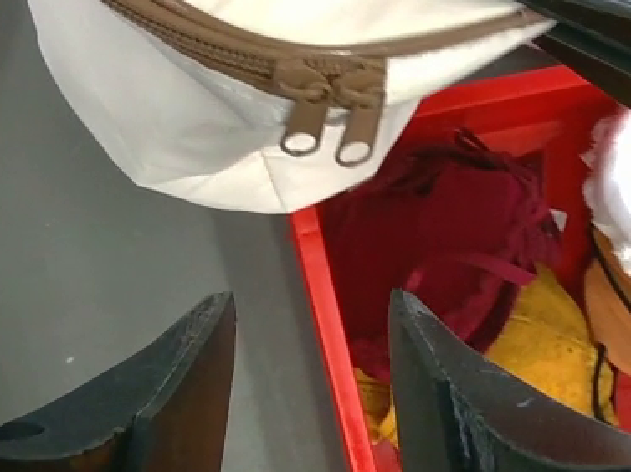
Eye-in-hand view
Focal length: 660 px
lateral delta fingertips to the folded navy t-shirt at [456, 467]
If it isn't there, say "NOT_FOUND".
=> NOT_FOUND
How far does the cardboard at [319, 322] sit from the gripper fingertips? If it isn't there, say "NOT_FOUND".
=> NOT_FOUND
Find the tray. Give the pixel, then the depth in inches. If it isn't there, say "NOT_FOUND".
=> [481, 112], 14.7 in
